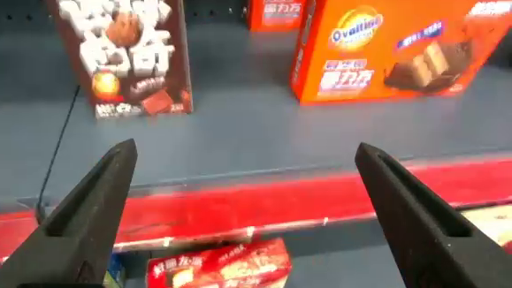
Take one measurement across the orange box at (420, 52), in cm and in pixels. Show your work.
True size ~ 17.9 cm
Endpoints: (295, 52), (492, 52)
Apparent size = 492 - 295 = 197 px
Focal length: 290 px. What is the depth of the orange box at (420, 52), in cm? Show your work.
Distance from the camera = focal length * true size / apparent size = 290 * 17.9 / 197 = 26.4 cm
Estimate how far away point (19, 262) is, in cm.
6.8
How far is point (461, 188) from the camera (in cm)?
24.4
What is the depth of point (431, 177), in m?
0.236
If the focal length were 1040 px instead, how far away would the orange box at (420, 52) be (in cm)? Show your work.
Distance from the camera = focal length * true size / apparent size = 1040 * 17.9 / 197 = 94.5 cm
